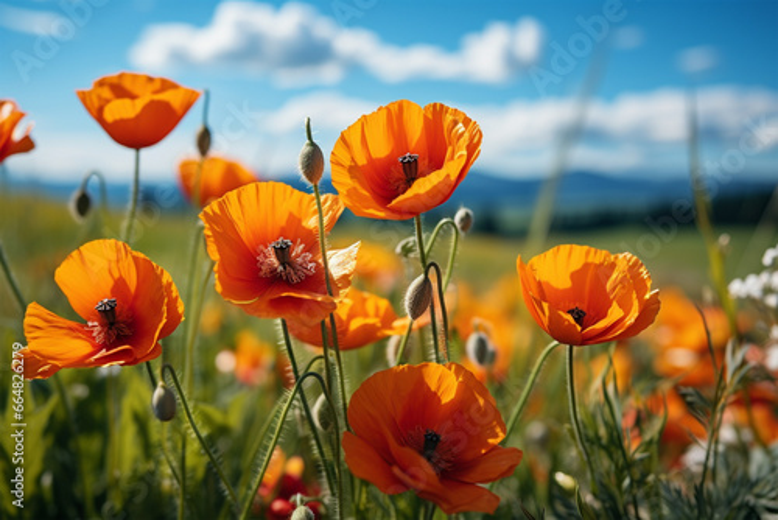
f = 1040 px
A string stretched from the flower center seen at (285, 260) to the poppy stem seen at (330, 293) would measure 30 mm.
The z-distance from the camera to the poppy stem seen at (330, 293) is 390 mm.
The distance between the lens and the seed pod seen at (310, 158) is 399 mm.
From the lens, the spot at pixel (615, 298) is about 418 mm away.
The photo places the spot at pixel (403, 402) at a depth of 398 mm.
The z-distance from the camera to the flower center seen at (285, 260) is 410 mm.
